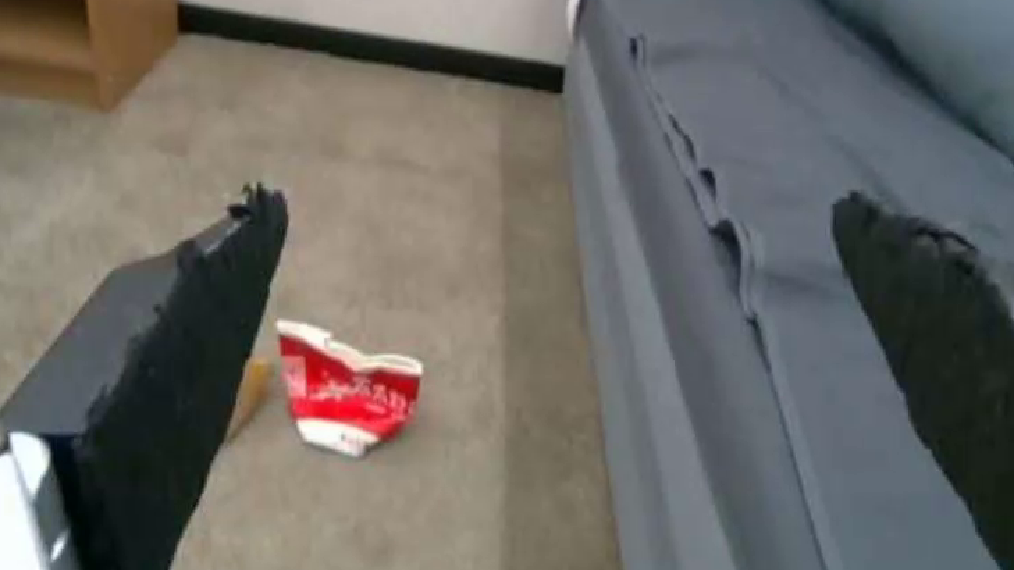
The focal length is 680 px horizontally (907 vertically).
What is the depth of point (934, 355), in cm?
10.0
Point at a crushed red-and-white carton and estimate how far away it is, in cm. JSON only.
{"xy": [347, 391], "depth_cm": 75.7}
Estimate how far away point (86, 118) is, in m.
1.130
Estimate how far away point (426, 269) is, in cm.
100.4
